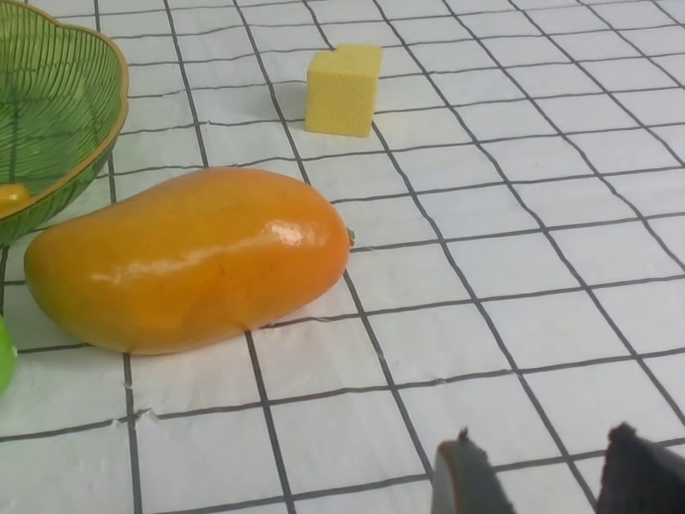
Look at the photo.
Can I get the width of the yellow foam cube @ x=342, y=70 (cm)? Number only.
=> 3.7
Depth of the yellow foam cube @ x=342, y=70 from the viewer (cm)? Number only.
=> 39.8
